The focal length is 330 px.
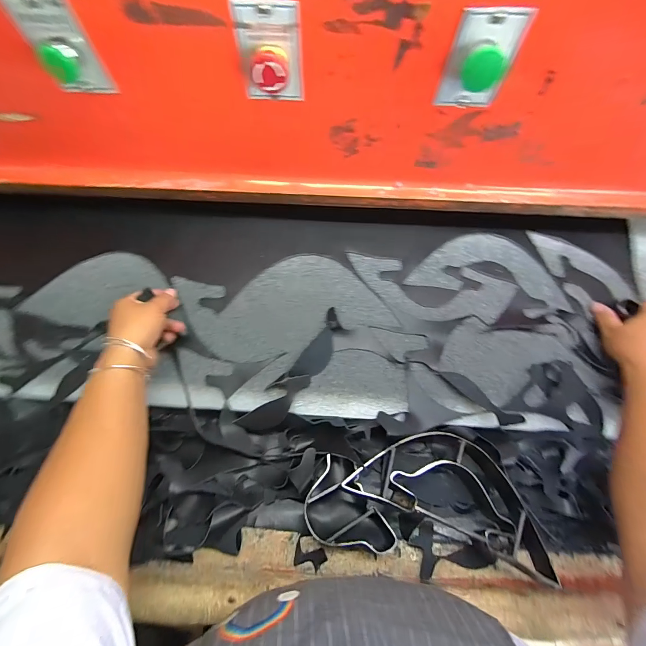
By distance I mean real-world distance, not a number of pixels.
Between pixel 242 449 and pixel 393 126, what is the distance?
1.492 feet

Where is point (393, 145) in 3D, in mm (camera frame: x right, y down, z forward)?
(91, -230, 432)

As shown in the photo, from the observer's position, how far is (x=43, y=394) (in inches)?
18.01

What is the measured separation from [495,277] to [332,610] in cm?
48.5

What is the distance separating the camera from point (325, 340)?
1.578 feet

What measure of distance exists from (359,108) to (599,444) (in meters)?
0.54

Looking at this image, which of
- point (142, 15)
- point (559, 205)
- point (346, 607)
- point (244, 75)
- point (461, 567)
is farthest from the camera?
point (559, 205)

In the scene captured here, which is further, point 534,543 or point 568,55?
point 534,543

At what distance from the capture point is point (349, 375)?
0.47 metres

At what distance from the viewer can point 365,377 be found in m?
0.47

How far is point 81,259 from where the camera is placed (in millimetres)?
520

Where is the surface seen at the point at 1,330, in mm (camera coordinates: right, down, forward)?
(-478, 11, 483)

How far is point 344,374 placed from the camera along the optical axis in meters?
0.47

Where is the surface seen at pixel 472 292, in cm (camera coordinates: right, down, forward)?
(23.7, -4.7, 52.5)

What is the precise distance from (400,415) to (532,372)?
201 millimetres

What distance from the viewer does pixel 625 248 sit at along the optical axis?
0.55 meters

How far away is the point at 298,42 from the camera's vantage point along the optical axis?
1.088 feet

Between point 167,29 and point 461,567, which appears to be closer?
point 167,29

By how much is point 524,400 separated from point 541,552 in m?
0.18

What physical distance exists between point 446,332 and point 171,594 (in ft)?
1.58

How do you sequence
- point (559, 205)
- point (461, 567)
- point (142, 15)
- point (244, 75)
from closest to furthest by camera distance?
point (142, 15)
point (244, 75)
point (461, 567)
point (559, 205)

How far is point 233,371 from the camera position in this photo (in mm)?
475

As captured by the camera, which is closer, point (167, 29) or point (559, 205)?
point (167, 29)
